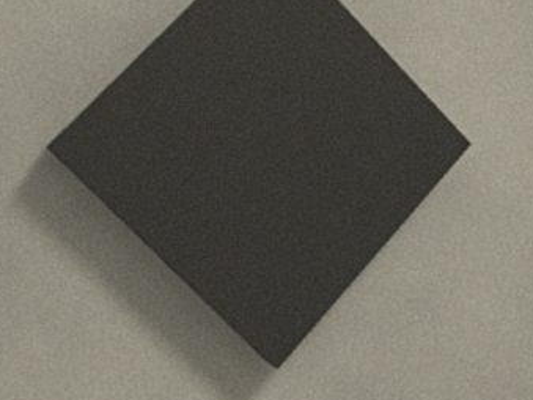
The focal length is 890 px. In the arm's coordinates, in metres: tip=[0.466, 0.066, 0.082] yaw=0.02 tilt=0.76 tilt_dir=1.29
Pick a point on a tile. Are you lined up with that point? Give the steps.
Tile: pixel (263, 147)
Spot straight below the gripper: (171, 247)
Gap right in the image ≈ 0.013 m
Gap up in the image ≈ 0.015 m
Image right, in the arm's axes = (cos(yaw), sin(yaw)) = (cos(0.02), sin(0.02)) = (1.000, 0.020)
Image up, in the arm's axes = (-sin(yaw), cos(yaw)) = (-0.020, 1.000)
Move = gap right · image right + gap up · image up = 0.013 · (1.000, 0.020) + 0.015 · (-0.020, 1.000) = (0.013, 0.015) m
New position = tip + move = (0.466, 0.066) + (0.013, 0.015) = (0.479, 0.081) m
Length of the move = √(0.013² + 0.015²) = 0.01985 m
Lined up (within 0.02 m)? 0.01985 < 0.02, so yes
